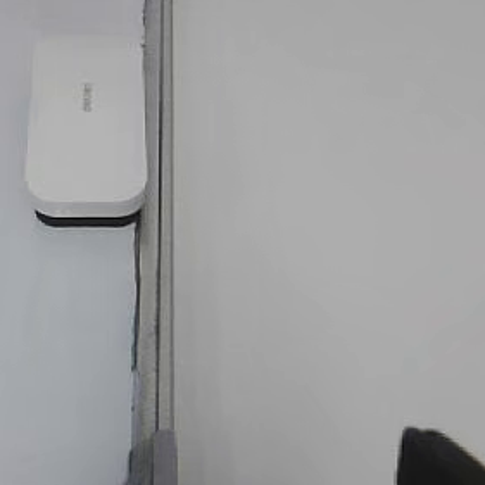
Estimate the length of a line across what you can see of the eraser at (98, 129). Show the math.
True size ≈ 6.3 cm
Opposite edges: (28, 129), (147, 129)
Size in the image = 147 − 28 = 119 px
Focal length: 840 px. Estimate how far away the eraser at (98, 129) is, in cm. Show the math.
Depth = focal length × true size ÷ size in the image = 840 × 6.3 ÷ 119 = 44.5 cm
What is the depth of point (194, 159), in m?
0.476
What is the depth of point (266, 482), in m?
0.361
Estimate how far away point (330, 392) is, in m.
0.389
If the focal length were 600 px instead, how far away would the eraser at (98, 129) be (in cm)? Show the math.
Depth = focal length × true size ÷ size in the image = 600 × 6.3 ÷ 119 = 31.8 cm
